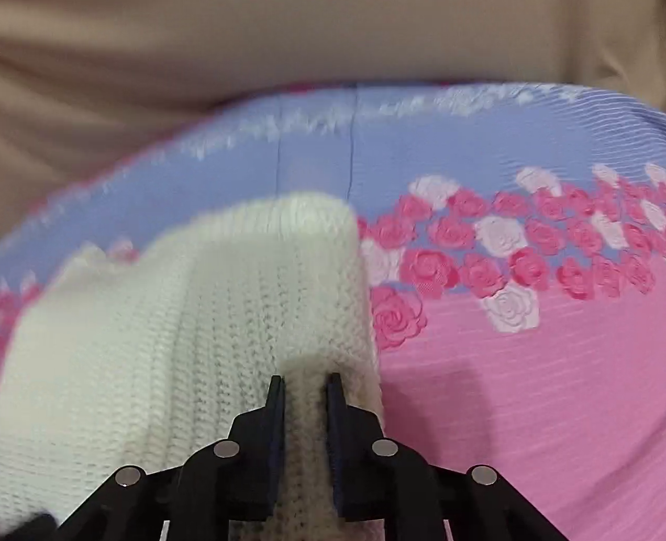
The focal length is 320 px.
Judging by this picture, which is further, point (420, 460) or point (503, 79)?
point (503, 79)

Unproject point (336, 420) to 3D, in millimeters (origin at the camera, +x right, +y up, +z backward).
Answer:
(2, -44, -88)

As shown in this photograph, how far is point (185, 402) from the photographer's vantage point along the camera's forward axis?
111mm

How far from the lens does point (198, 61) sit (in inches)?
11.67

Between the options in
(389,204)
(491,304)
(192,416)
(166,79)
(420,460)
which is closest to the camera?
(420,460)

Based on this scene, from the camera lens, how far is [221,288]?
151mm

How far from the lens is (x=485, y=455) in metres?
0.11

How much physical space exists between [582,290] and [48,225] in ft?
2.00

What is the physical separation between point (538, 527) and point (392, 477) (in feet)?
0.13

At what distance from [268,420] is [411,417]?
0.233ft

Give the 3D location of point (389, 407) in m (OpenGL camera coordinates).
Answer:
(0.026, -0.060, -0.134)

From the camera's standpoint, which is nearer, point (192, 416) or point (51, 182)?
point (192, 416)

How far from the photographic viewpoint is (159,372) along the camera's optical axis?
0.386ft

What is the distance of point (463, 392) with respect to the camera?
13.2 cm

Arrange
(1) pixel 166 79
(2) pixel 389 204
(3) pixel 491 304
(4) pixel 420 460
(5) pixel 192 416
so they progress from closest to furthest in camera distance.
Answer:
(4) pixel 420 460
(5) pixel 192 416
(3) pixel 491 304
(2) pixel 389 204
(1) pixel 166 79

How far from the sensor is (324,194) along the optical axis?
23.8cm

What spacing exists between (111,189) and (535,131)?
48.1cm

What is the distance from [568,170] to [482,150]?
0.08m

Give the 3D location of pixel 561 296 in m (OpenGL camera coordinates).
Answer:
(0.131, -0.011, -0.151)

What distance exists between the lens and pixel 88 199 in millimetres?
342

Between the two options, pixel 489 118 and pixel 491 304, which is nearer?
pixel 491 304

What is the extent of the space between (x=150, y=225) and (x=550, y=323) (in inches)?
12.75

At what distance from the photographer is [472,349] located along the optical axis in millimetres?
145
